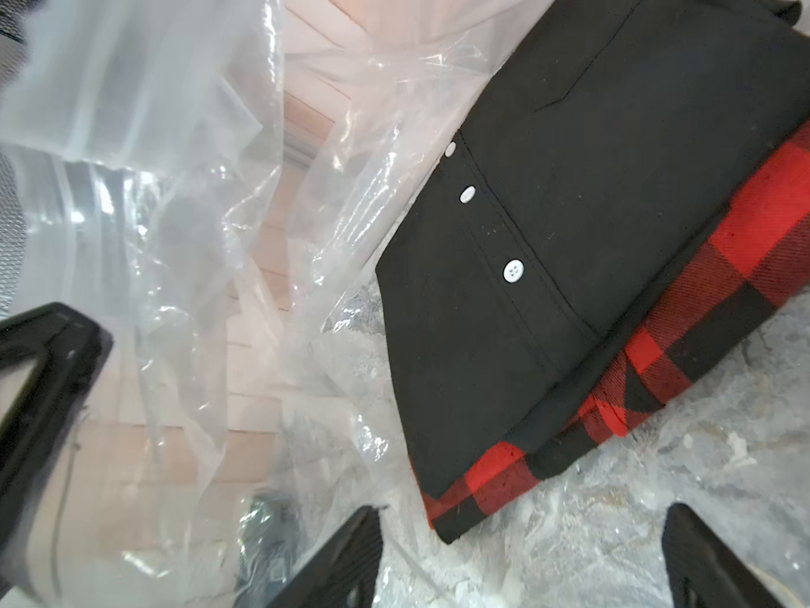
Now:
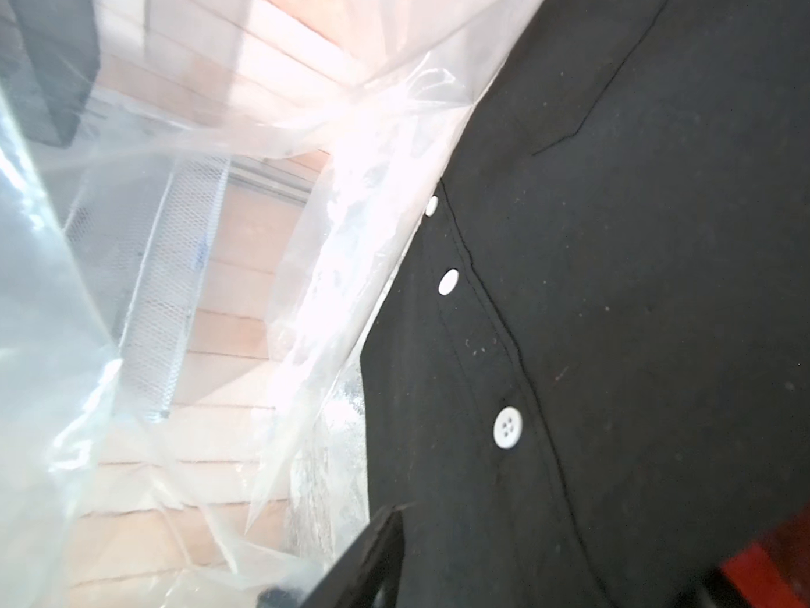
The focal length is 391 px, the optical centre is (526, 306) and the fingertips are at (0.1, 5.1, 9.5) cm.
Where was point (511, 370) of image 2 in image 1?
[515, 240]
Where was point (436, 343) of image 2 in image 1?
[455, 234]
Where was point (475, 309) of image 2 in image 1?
[488, 208]
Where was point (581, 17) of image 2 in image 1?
[570, 26]
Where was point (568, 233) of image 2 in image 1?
[555, 158]
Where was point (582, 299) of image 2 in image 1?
[563, 194]
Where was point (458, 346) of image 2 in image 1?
[476, 231]
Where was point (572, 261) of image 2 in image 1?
[556, 173]
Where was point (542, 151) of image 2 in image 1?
[540, 109]
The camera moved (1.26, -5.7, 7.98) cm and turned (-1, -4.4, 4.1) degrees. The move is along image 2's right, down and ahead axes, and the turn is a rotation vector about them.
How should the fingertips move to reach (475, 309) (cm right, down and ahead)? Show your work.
Same point in image 1: (488, 208)
Lens distortion: small, but non-square pixels can throw off triangulation
Depth by eye ≈ 15.3 cm
Right of the camera = (x - centre x) × depth / focal length = (475 - 526) × 15.3 / 391 = -2.0 cm
Down from the camera = (y - centre y) × depth / focal length = (309 - 306) × 15.3 / 391 = 0.1 cm
From the fingertips = (right, down, depth) - fingertips = (-2.0, 0.1, 15.3) - (0.1, 5.1, 9.5) = (-2.1, -5.0, 5.8) cm
Would closing now pinch that exact spot? no
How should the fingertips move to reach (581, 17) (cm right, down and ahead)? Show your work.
Same point in image 1: (570, 26)
Lens distortion: small
Corrected for the turn = (570, 26) rotated by (1, 4.4, -4.1) degrees = (581, 9)
Disparity in y = 9 - 17 = -8 px, too small to triangulate
Depth by eye ≈ 15.9 cm
Right of the camera ≈ 2.2 cm
Down from the camera ≈ -11.0 cm
From the fingertips = (right, down, depth) - fingertips = (2.2, -11.0, 15.9) - (0.1, 5.1, 9.5) = (2.1, -16.1, 6.4) cm
Would closing now pinch that exact spot? no
